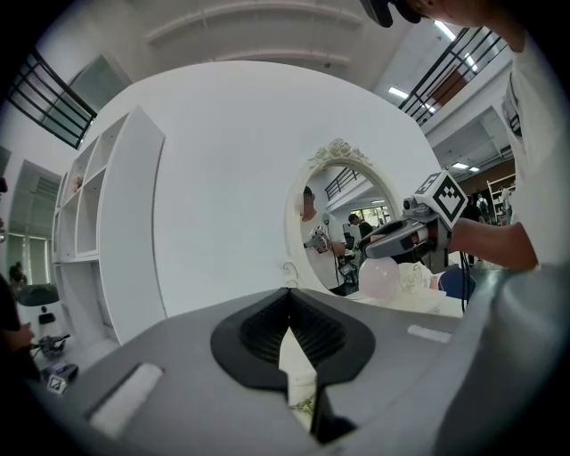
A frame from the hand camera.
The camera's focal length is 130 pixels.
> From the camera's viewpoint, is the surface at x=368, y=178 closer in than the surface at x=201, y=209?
nope
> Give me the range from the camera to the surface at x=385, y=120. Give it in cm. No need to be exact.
56 cm
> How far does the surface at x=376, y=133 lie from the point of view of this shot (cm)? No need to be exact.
53 cm
